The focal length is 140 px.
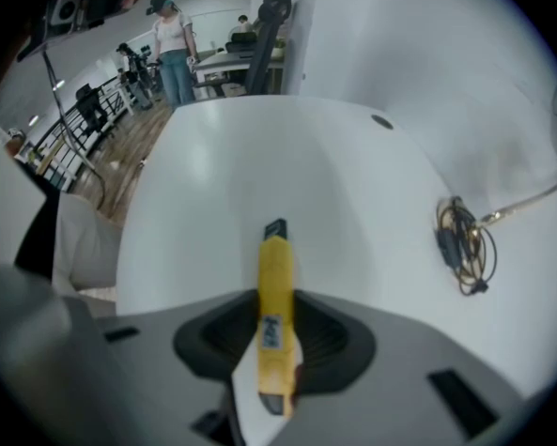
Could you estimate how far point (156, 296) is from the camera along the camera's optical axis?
9.5cm

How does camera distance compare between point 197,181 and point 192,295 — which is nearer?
point 192,295

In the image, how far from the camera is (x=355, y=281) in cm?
11.8

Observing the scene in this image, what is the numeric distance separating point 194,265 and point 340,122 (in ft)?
1.10

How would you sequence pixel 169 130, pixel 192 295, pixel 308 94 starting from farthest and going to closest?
pixel 308 94 → pixel 169 130 → pixel 192 295

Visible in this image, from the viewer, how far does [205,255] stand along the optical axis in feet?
0.38

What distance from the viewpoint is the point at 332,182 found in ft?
0.54

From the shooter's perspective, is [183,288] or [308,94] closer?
[183,288]

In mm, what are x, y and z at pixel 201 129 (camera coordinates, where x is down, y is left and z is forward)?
(-161, 130, 195)

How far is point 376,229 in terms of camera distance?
0.14 metres

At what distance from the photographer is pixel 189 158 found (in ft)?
0.54

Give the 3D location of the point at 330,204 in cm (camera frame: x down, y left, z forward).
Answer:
(-2.1, -5.7, 15.0)

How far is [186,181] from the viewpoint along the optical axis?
0.486 feet

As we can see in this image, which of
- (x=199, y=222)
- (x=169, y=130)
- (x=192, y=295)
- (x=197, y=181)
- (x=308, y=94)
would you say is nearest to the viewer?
(x=192, y=295)

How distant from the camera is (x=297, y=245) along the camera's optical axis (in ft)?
0.42

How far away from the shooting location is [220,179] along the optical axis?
15.2 cm

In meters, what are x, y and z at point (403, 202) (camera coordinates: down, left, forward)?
(-0.029, -0.181, 0.165)

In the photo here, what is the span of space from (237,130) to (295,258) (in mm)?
211

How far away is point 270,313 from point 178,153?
233 millimetres

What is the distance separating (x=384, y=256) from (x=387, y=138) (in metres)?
0.28

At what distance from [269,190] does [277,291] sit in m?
0.10

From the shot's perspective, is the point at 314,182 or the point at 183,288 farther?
the point at 314,182

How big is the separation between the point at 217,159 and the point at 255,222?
0.11m
